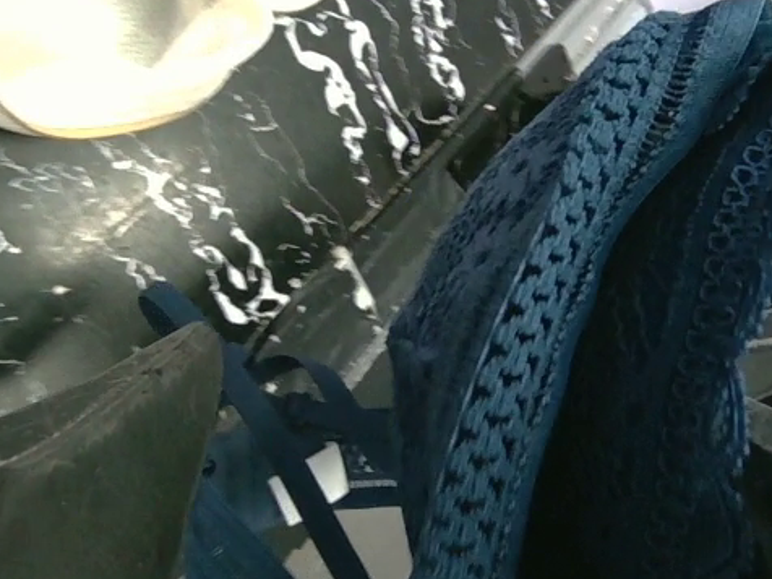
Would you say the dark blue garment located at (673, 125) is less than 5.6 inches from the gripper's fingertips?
yes
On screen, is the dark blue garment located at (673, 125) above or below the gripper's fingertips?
above
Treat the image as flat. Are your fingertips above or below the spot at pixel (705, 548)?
above
